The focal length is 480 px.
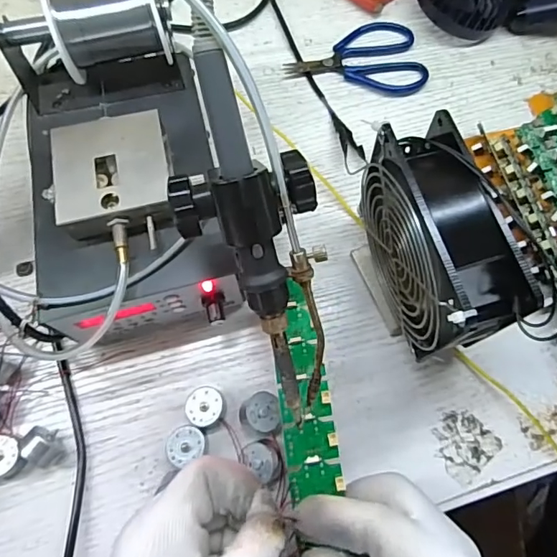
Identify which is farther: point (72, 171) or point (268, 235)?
point (72, 171)

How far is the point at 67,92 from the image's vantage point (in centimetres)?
32.6

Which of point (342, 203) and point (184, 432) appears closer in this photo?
point (184, 432)

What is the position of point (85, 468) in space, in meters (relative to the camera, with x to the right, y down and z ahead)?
(-0.115, 0.111, 0.323)

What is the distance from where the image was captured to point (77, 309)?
0.944 ft

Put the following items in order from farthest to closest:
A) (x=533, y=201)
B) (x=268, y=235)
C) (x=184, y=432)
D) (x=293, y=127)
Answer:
1. (x=293, y=127)
2. (x=533, y=201)
3. (x=184, y=432)
4. (x=268, y=235)

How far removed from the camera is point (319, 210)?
0.373m

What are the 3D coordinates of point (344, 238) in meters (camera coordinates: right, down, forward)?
(0.053, -0.033, 0.366)

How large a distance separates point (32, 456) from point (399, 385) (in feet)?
0.737

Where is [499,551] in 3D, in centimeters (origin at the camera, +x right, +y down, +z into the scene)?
(30.5, 36.4, 69.2)

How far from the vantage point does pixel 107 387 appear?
1.116 feet

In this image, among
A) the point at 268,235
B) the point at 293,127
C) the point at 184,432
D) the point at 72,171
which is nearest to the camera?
the point at 268,235

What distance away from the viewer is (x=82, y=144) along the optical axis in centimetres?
28.5

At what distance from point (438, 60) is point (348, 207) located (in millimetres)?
181

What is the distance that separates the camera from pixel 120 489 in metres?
0.320

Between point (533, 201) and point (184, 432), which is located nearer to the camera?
point (184, 432)

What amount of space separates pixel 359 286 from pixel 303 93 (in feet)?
0.595

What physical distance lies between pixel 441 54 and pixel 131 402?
39.0cm

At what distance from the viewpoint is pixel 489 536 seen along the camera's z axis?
70.5cm

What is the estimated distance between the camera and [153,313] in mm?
318

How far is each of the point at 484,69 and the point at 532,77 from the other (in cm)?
4.5

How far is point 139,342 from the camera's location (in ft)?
1.128

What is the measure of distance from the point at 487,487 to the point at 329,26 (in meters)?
0.397
